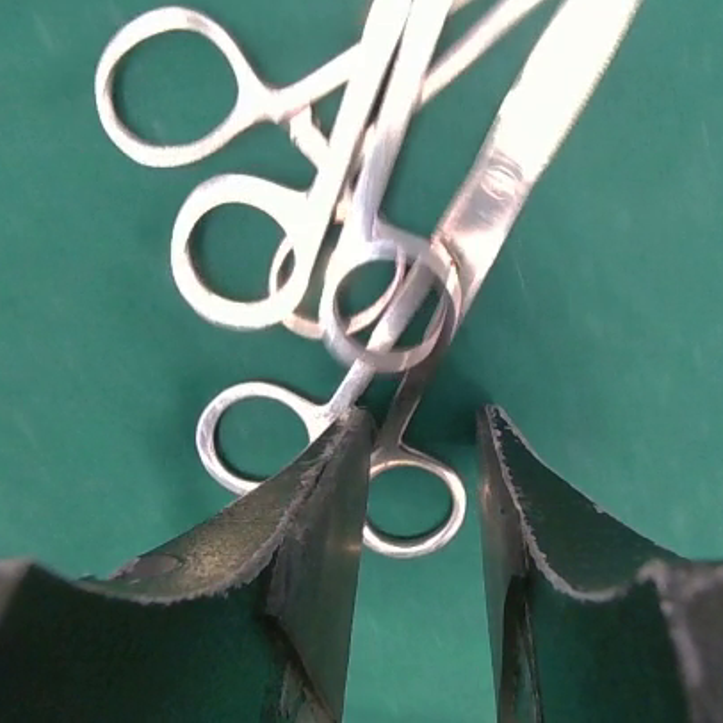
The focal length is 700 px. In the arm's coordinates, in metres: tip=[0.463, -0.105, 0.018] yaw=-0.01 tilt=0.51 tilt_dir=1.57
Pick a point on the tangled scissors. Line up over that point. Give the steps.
Tangled scissors: at (494, 196)
Spot straight below the gripper: (424, 410)
Error right in the picture ≈ 0.014 m
Error up in the picture ≈ 0.046 m
Picture right, in the arm's axes = (cos(yaw), sin(yaw)) = (cos(-0.01), sin(-0.01)) = (1.000, -0.010)
Picture up, in the arm's axes = (-sin(yaw), cos(yaw)) = (0.010, 1.000)
Move = error right × picture right + error up × picture up = 0.014 × (1.000, -0.010) + 0.046 × (0.010, 1.000) = (0.014, 0.046) m
Goal = tip + move = (0.463, -0.105) + (0.014, 0.046) = (0.477, -0.059) m
Distance to move = √(0.014² + 0.046²) = 0.048 m
Lined up before the move (within 0.02 m)? 0.048 ≥ 0.02, so no
